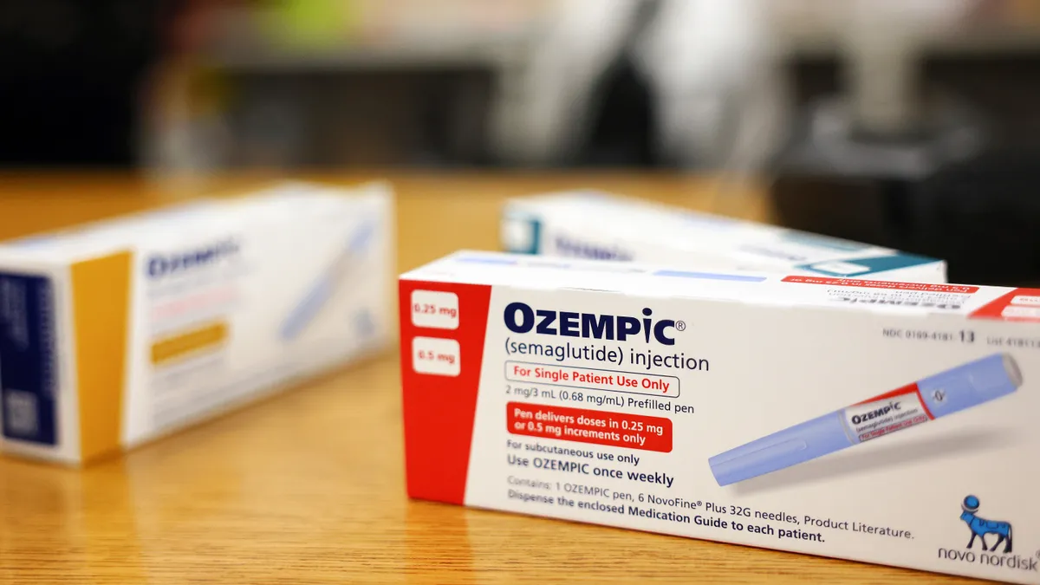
Q: camera distance: pixel (x=796, y=412) less than the cardboard packaging at (x=692, y=238)? True or false?
A: true
Q: camera distance: the orange label on box at (x=188, y=342) less than the red text box at (x=591, y=427)? True or false?
A: false
Q: camera distance: the red stripe on box at (x=442, y=394) less than pixel (x=192, y=367)? True or false?
A: true
Q: camera distance: pixel (x=623, y=486) less than pixel (x=912, y=224)? True or false?
A: true
